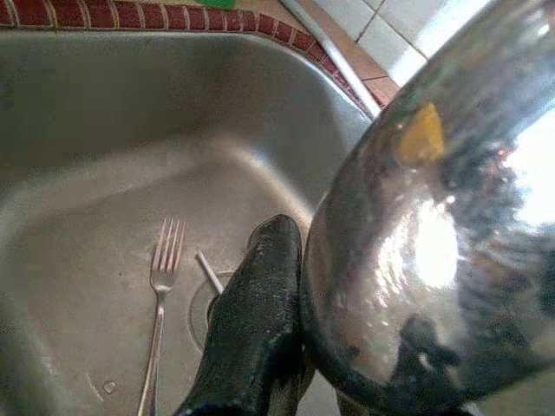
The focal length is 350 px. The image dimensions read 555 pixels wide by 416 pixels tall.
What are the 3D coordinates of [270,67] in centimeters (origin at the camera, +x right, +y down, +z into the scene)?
(-0.8, -13.3, 34.0)

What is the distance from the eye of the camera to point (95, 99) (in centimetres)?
26.2

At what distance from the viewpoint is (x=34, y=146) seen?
25.8cm

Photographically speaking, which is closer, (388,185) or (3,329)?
(388,185)

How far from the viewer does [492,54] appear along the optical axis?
68 mm

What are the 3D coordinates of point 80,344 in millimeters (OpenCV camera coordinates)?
(-144, 103, 253)

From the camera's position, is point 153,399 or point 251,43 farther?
point 251,43

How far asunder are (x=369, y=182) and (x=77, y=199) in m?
0.295

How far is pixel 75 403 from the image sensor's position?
234 millimetres

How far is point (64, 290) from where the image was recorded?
10.51 inches

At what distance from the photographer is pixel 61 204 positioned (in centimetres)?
29.1

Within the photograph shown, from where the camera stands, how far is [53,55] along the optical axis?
216 mm

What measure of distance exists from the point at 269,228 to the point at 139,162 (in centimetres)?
28.7

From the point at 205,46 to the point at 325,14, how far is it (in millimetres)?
176

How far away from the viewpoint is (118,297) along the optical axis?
0.280 m

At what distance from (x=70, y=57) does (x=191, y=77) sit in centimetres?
10.5

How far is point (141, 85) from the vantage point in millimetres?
282

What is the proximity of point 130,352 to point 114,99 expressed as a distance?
0.196m

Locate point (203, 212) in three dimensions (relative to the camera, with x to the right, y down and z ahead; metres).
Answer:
(-0.076, 0.010, 0.356)

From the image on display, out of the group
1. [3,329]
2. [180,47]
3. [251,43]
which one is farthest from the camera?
[251,43]

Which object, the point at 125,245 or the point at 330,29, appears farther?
the point at 330,29

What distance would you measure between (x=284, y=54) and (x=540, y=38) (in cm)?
29.7

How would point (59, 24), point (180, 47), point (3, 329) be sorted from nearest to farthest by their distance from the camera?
point (59, 24) < point (3, 329) < point (180, 47)
